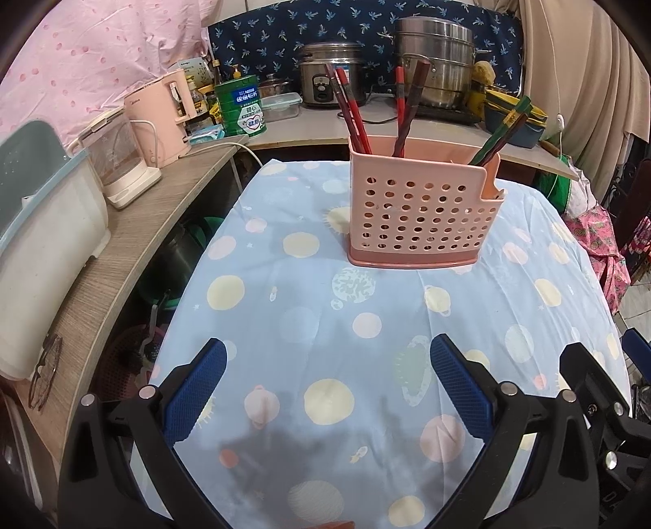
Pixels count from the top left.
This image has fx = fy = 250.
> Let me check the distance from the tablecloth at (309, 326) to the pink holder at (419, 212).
16.6 cm
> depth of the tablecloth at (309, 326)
25.9 cm
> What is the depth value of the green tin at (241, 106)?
55.6 cm
